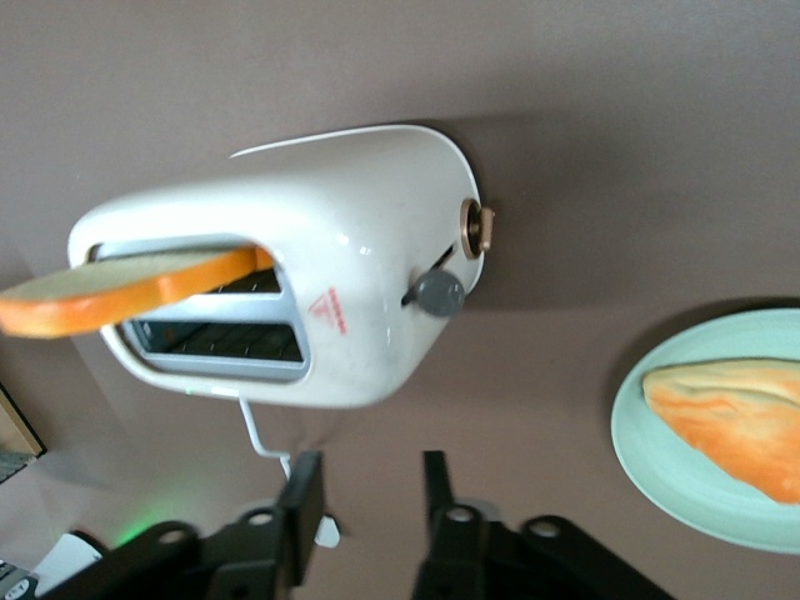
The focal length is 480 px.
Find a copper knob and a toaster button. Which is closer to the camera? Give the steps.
Copper knob: at (475, 229), depth ~ 30.5 cm
Toaster button: at (440, 293), depth ~ 22.2 cm
Compare the depths: 22.2 < 30.5
Closer to the camera: toaster button
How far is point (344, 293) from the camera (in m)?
0.218
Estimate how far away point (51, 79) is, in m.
0.445
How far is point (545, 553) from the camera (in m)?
0.096
